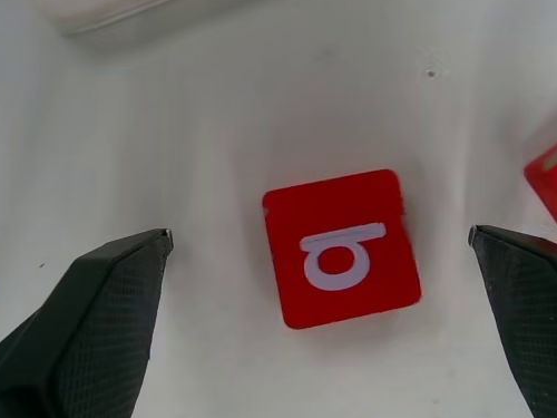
Along the camera's viewing axis, the spot at [334, 183] is 10 cm out.
The spot at [399, 171] appears at a camera distance of 11 cm.
Relative to the camera, the spot at [300, 232] sits at a depth of 10 cm.
The spot at [357, 273] appears at a camera distance of 10 cm.
The actual distance between the spot at [399, 171] and the spot at [300, 232] is close to 3 cm.
